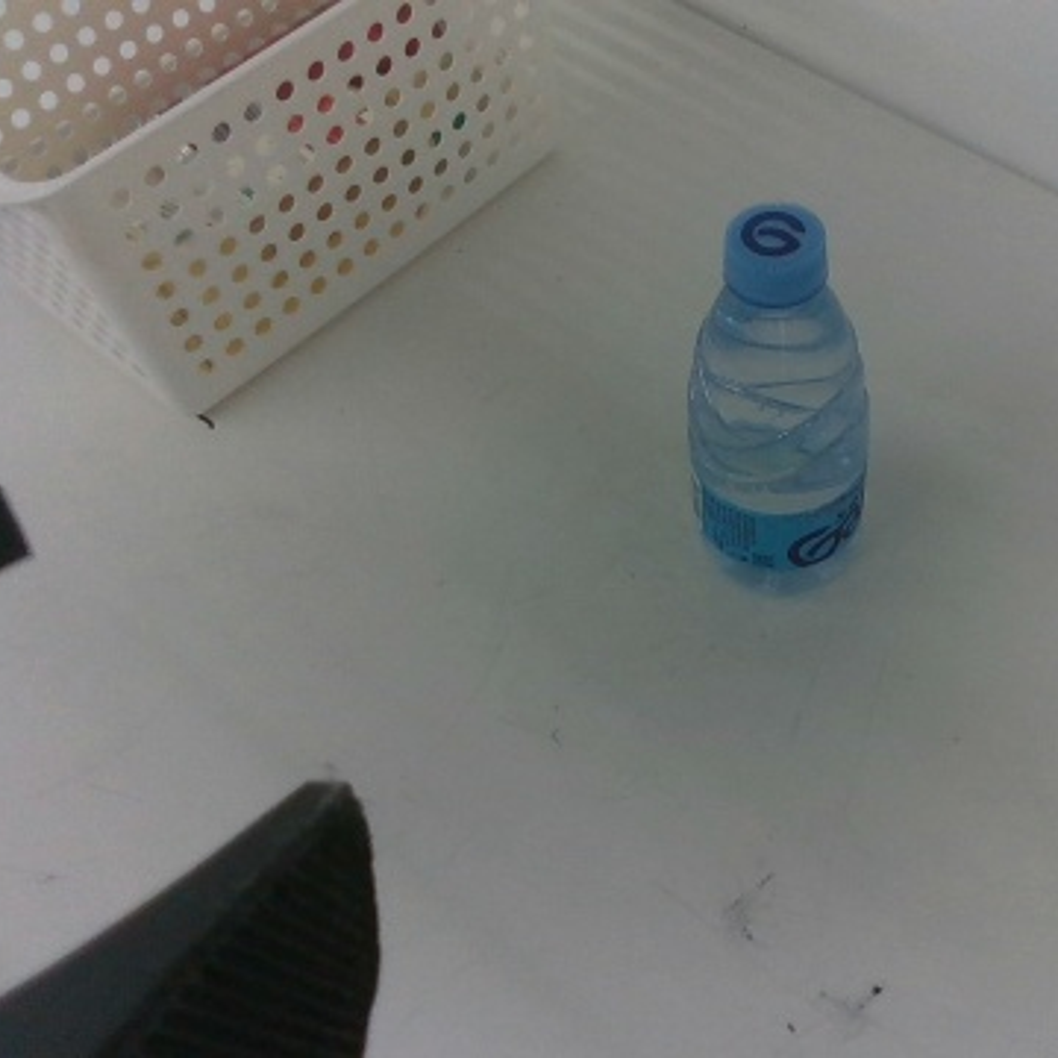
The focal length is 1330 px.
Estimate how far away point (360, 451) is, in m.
0.580
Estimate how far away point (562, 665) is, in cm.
51.7
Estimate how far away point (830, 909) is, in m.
0.461
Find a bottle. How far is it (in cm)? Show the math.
Location: (786, 398)
Edges: (689, 389), (865, 389)
Apparent size = 865 - 689 = 176 px
Real size: about 6.1 cm
Distance = focal length * real size / apparent size = 1330 * 6.1 / 176 = 46.1 cm
